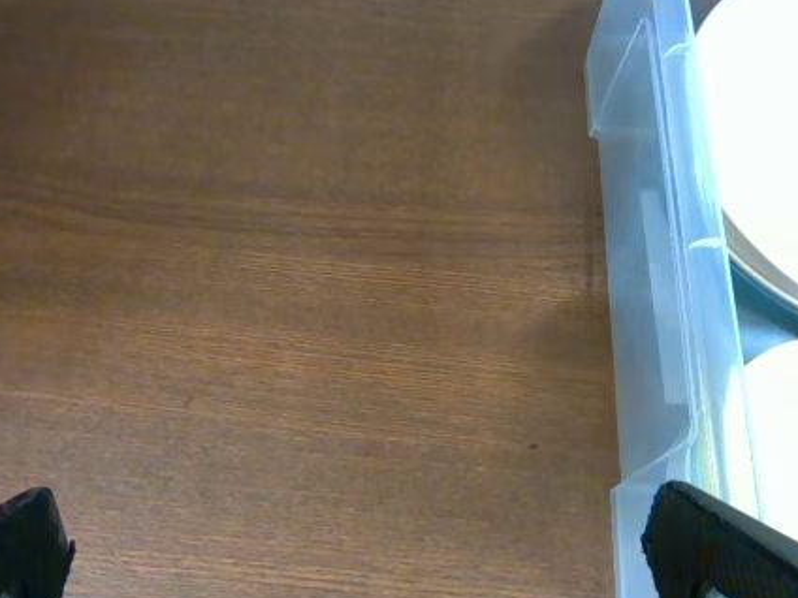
Input: how far the container near (676, 339) from gripper fingers
No need to be exact. Say it as you would aloud.
Output: sixteen centimetres
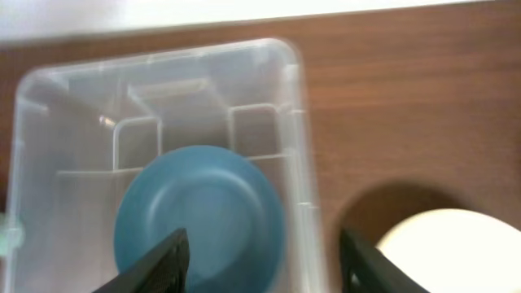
Input: how far the container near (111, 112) from gripper fingers
No need to be exact. Say it as you would aloud.
Output: thirty-five centimetres
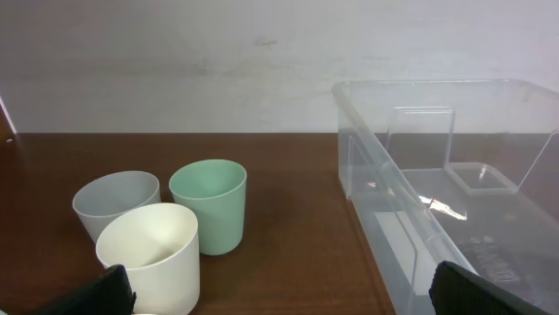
Input: how far the green cup from gripper fingers
No need to be exact. Say it as you would aloud.
Output: twenty-seven centimetres
